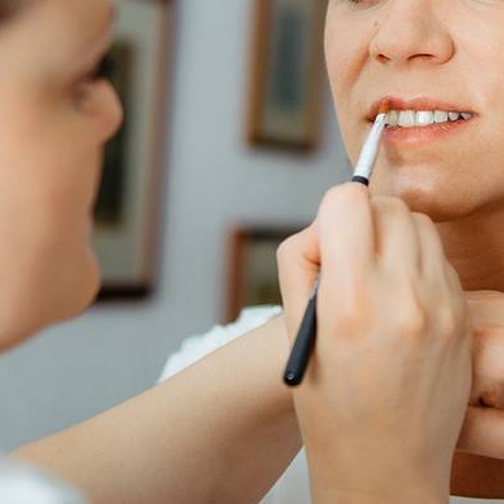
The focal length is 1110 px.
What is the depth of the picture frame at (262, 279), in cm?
264.5
